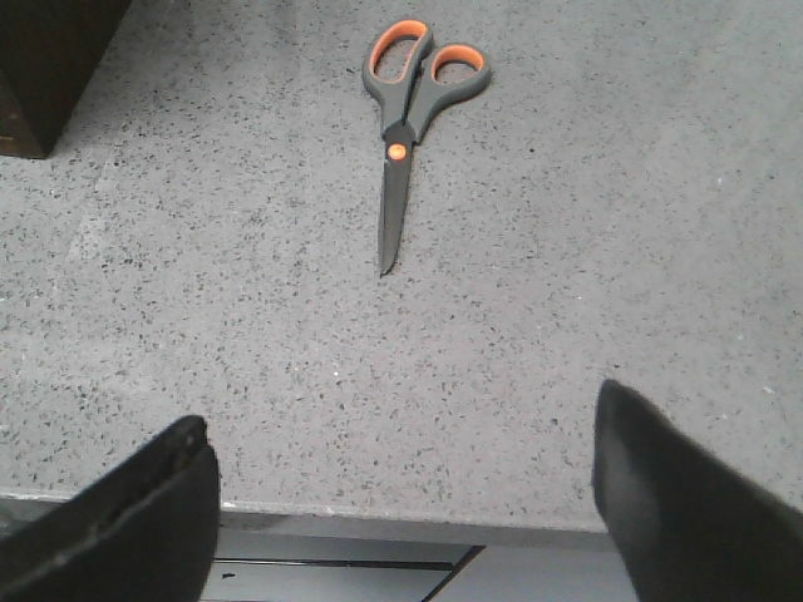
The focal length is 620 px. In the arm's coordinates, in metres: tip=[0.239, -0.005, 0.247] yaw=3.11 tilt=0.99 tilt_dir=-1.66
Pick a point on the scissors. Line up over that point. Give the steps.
Scissors: pixel (410, 99)
Where the gripper would land: (382, 594)
Offset right in the image ≈ 0.015 m
Offset up in the image ≈ 0.275 m
Image right, in the arm's axes = (cos(yaw), sin(yaw)) = (cos(3.11), sin(3.11)) = (-1.000, 0.032)
Image up, in the arm's axes = (-sin(yaw), cos(yaw)) = (-0.032, -1.000)
Move = offset right × image right + offset up × image up = 0.015 × (-1.000, 0.032) + 0.275 × (-0.032, -1.000) = (-0.024, -0.275) m
Target = tip + move = (0.239, -0.005) + (-0.024, -0.275) = (0.215, -0.280) m
Length of the move = √((-0.024)² + (-0.275)²) = 0.276 m
Lined up already (within 0.02 m)? 0.276 ≥ 0.02, so no
